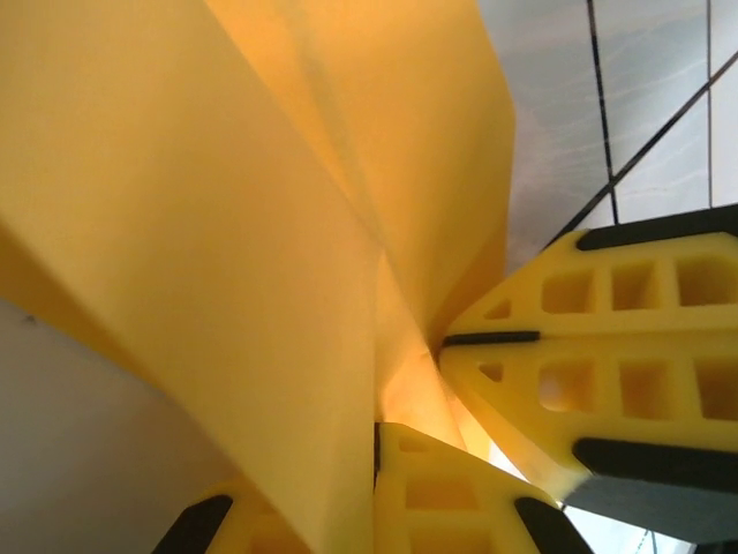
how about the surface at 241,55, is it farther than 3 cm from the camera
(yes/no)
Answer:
Yes.
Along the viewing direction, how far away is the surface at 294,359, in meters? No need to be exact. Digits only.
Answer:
0.07
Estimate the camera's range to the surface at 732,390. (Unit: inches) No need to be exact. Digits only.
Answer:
3
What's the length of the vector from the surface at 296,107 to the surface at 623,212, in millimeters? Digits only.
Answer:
139
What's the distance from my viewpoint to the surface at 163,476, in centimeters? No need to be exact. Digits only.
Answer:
7
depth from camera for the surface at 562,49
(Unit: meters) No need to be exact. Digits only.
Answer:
0.13
